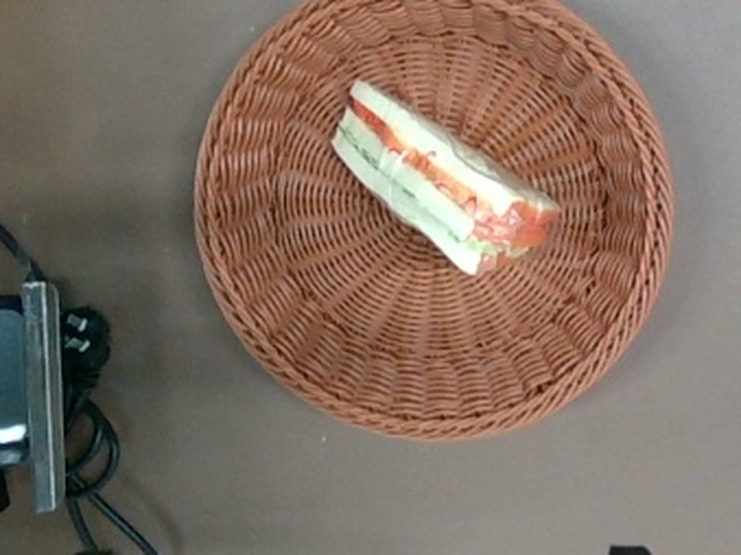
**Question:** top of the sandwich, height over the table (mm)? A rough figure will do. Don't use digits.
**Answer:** One hundred thirty-one millimetres

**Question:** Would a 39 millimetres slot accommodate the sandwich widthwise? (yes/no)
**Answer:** No

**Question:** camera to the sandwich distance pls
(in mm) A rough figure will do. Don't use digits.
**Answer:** Four hundred forty millimetres

